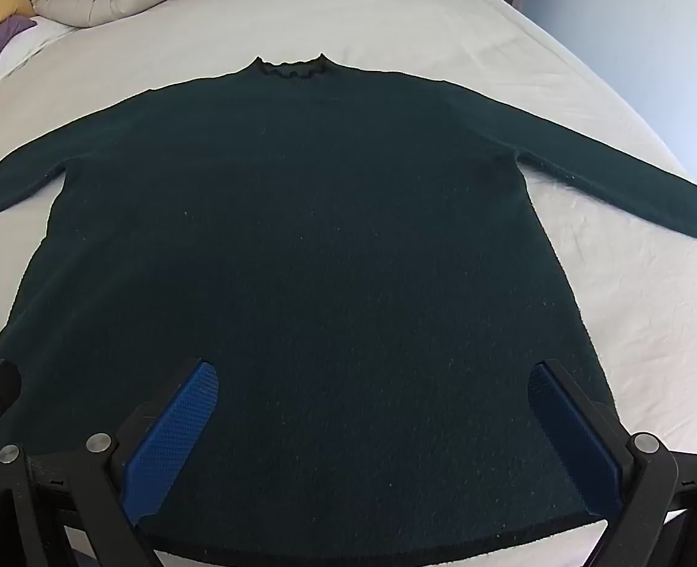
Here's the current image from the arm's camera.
(1) is there a white bed here
Solution: yes
